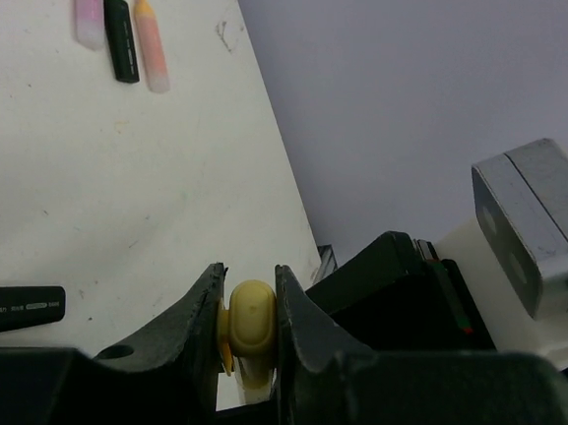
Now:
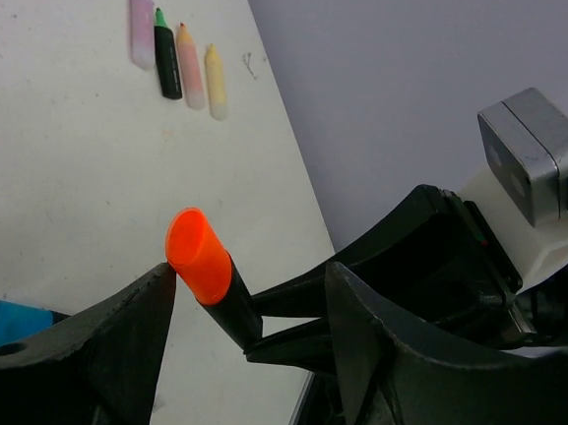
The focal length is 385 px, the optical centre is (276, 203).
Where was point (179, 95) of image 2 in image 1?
[135, 78]
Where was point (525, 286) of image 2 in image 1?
hidden
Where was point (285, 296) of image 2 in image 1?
moved
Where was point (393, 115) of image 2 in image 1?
[379, 95]
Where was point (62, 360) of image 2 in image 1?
on the gripper
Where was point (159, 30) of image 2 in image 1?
[111, 2]
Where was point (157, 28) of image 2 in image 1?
out of view
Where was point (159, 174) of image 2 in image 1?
[111, 172]
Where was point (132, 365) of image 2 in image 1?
on the gripper
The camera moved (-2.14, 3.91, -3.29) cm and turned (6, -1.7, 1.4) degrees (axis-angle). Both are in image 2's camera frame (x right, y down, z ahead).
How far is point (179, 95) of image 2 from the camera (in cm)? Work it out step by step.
Match in image 1: (135, 78)
Lens distortion: small
With the camera's turn undone = (135, 78) rotated by (-6, 1.7, -1.4) degrees = (149, 125)
Disparity in x = 149 - 179 = -30 px
Pixels from centre = 149 - 276 = -127 px
Depth = (focal length × move right - pixels from centre × move ahead) / disparity = (385 × (-2.14) - (-127) × (-3.29)) / (-30) = (-823.9 - 417.83) / (-30) = -1241.73 / (-30) = 41.4 cm
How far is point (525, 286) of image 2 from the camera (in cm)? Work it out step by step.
Match in image 1: hidden, so can't triangulate
Estimated depth ≈ 16.3 cm
